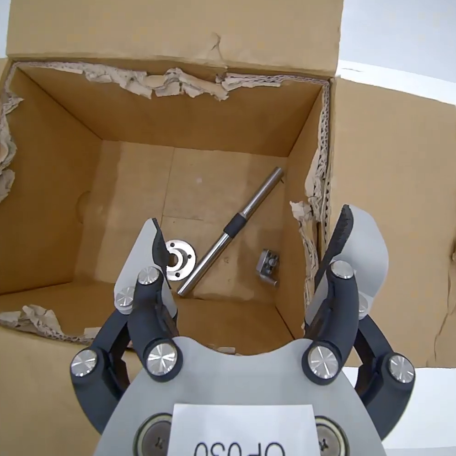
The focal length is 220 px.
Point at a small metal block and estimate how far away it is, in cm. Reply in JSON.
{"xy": [268, 264], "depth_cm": 29.1}
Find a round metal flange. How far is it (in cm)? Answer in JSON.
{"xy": [179, 259], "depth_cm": 30.3}
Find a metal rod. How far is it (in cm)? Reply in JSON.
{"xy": [241, 219], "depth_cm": 30.7}
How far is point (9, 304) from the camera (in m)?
0.182
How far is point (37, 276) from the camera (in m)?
0.243
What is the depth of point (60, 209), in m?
0.275
